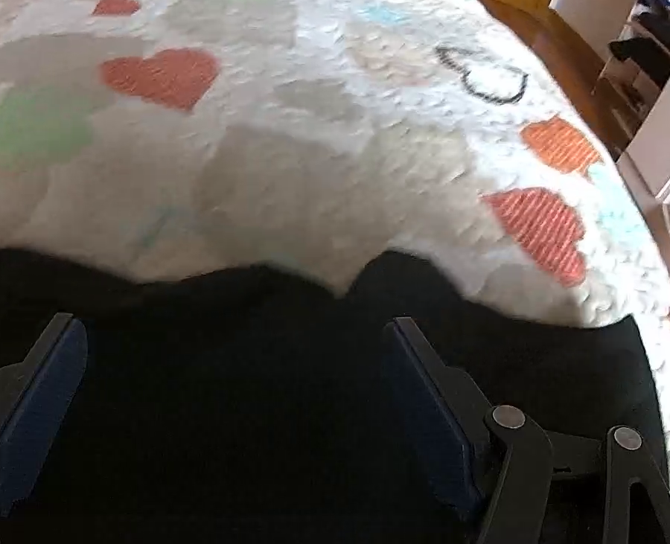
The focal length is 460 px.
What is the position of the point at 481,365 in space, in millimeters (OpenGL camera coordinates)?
(72, -46, -212)

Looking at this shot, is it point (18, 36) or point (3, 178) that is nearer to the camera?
point (3, 178)

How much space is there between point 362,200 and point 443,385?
19.7 centimetres

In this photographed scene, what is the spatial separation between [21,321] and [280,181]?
168mm

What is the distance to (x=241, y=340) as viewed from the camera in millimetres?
170

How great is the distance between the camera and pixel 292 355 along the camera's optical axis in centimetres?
17.3

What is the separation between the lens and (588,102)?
73.62 inches

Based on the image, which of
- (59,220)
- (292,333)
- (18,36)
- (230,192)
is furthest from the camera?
(18,36)

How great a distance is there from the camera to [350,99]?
343 millimetres

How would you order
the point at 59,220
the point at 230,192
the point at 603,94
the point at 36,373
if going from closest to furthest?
the point at 36,373 < the point at 59,220 < the point at 230,192 < the point at 603,94

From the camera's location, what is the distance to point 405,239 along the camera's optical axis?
269mm

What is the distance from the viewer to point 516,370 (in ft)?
0.70

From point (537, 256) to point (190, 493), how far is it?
0.827 feet

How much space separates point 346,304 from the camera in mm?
197

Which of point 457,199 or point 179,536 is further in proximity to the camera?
point 457,199

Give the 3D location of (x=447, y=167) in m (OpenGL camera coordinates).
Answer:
(0.082, 0.071, -0.317)

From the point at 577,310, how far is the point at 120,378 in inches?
10.54

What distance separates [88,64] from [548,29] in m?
3.05

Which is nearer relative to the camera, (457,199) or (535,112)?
(457,199)

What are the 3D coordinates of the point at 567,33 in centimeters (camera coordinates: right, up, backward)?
(158.3, 141.1, -238.7)

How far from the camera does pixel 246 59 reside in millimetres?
341

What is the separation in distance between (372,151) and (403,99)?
8.8 cm

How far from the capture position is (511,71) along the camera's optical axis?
0.46 meters
